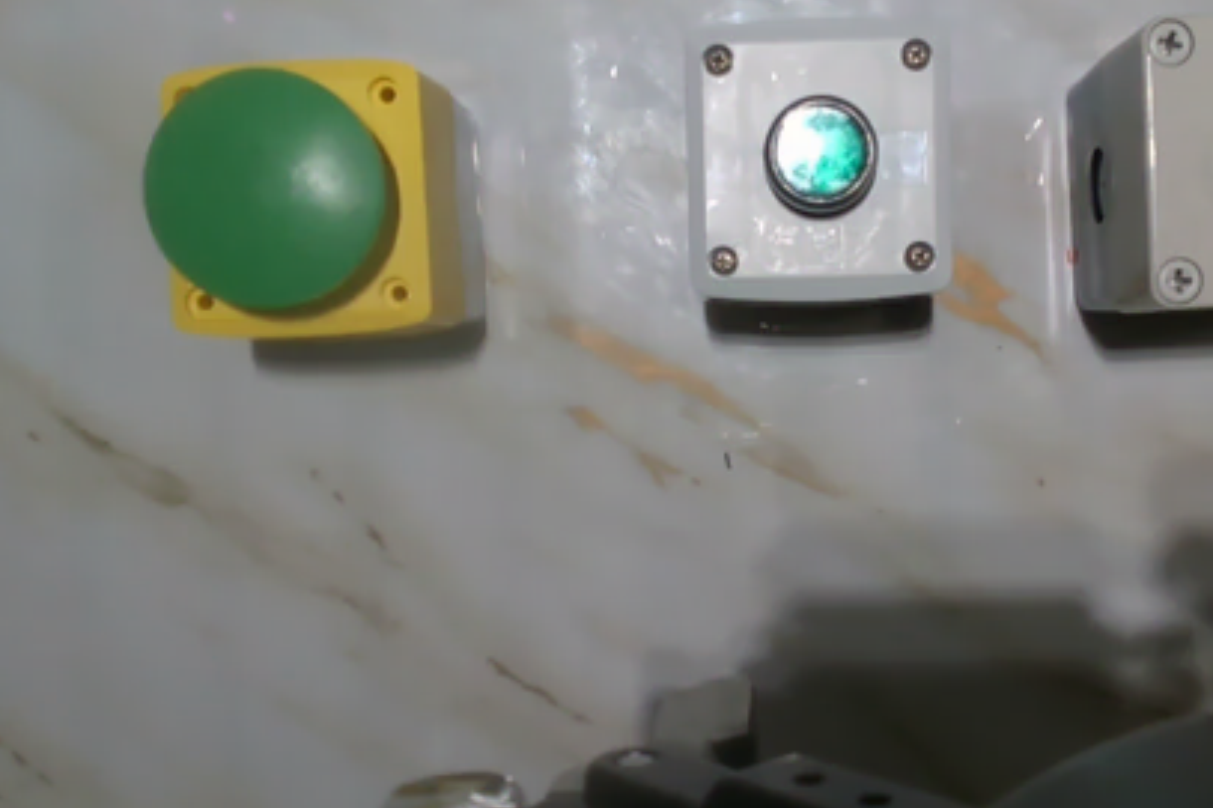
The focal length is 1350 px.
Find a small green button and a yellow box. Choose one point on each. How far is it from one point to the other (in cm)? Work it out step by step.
Small green button: at (266, 177), depth ≈ 34.2 cm
Yellow box: at (406, 293), depth ≈ 36.5 cm
Gap across the image ≈ 4.0 cm
Depth gap = 36.5 - 34.2 = 2.3 cm
Straight-line distance = √(gap across the image² + depth gap²) = √(4.0² + 2.3²) = 4.6 cm
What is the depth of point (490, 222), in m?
0.43
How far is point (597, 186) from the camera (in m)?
0.43
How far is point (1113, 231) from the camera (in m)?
0.38
